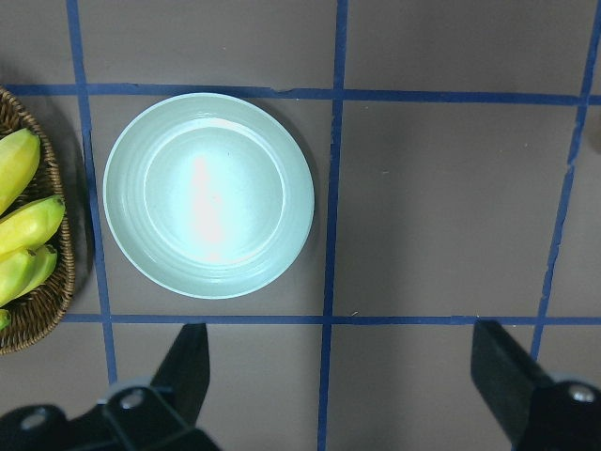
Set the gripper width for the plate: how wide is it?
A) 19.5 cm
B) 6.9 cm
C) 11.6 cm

A

